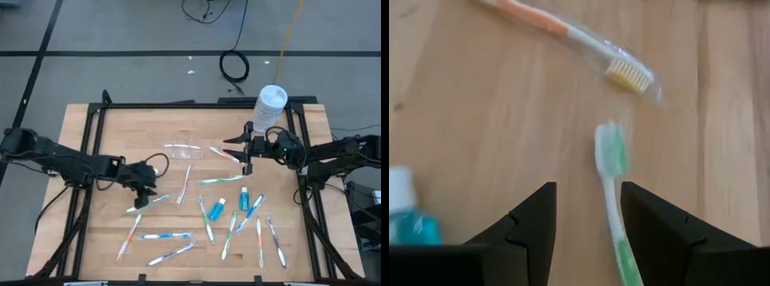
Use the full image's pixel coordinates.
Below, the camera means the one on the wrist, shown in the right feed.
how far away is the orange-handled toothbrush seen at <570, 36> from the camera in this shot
17.8 cm

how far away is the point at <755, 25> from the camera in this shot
23.2 cm

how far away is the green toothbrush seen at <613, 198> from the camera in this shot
15.6 cm

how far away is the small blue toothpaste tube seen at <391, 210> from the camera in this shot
10.8 cm

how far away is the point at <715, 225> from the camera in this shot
17.0 cm

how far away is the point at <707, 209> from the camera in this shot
17.1 cm

